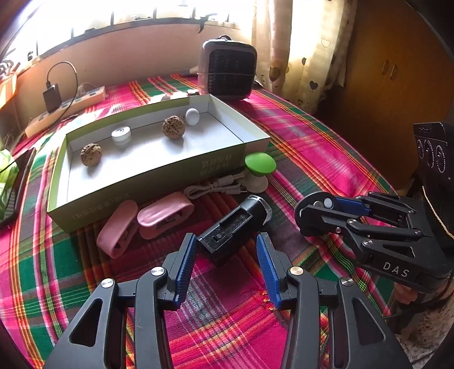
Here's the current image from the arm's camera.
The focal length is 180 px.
Operator: Using top-left origin pixel coordinates, which of the black flashlight or the white egg-shaped ball has the maximum vertical coordinate?
A) the white egg-shaped ball B) the black flashlight
Robot: B
Operator: First claim: the black flashlight is not nearer the camera than the grey heater. Second claim: the grey heater is not nearer the camera than the black flashlight. Which is accurate, the first claim or the second claim?
A) the first claim B) the second claim
Robot: B
Operator: At a constant speed, which of the white egg-shaped ball or the black flashlight would the camera reach sooner if heading straight for it?
A) the white egg-shaped ball B) the black flashlight
Robot: B
Operator: A graduated filter darkens the photo progressively toward its top edge. Which of the white egg-shaped ball or the black flashlight gets darkened more?
A) the black flashlight B) the white egg-shaped ball
Robot: B
